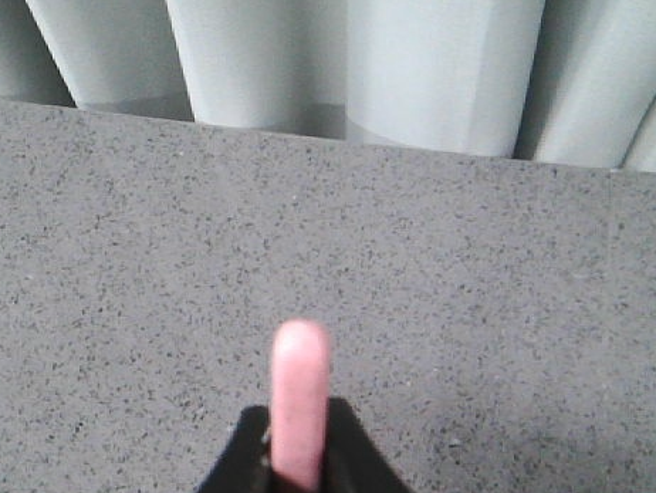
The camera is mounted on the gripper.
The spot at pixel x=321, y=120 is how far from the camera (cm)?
43.0 cm
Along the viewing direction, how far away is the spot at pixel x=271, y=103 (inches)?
16.1 in
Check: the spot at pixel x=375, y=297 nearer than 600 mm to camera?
yes
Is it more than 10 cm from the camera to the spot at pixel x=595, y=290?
yes
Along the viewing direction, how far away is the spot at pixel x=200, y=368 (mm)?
320 mm
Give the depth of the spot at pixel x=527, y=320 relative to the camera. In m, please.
0.325 m
